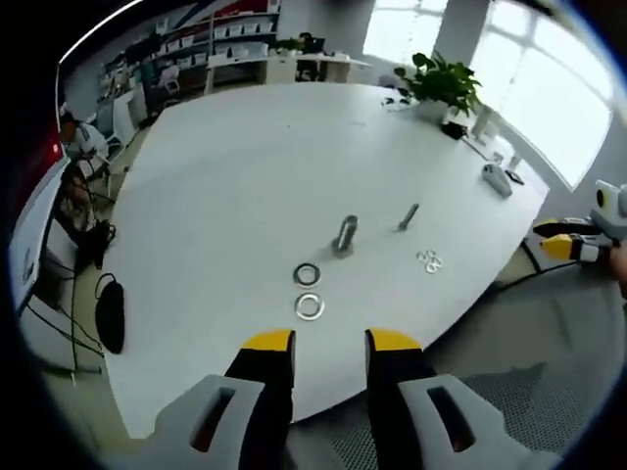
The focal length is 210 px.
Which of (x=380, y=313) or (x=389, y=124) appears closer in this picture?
(x=380, y=313)

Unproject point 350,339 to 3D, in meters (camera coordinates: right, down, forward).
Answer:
(0.028, 0.120, 0.230)

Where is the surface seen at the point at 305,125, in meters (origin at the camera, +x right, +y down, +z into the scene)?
(-0.063, -0.325, 0.529)

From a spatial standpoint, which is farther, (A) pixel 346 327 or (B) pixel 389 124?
(B) pixel 389 124

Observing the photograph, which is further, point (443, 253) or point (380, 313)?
point (443, 253)

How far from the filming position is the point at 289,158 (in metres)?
0.421

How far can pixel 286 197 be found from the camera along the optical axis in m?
0.349

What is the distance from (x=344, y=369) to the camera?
0.680 feet

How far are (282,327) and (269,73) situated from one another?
296.9cm

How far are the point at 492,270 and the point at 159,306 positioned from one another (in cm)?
57.9

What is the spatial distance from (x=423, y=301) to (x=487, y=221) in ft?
1.062

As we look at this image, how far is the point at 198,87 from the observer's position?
2.914 m

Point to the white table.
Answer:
(245, 166)

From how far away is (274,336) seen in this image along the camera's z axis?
0.092 meters

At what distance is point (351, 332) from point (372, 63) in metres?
3.865

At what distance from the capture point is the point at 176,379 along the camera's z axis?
161 millimetres

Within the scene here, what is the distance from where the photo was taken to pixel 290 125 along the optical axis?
51.9 centimetres

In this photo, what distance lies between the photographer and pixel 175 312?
0.689ft
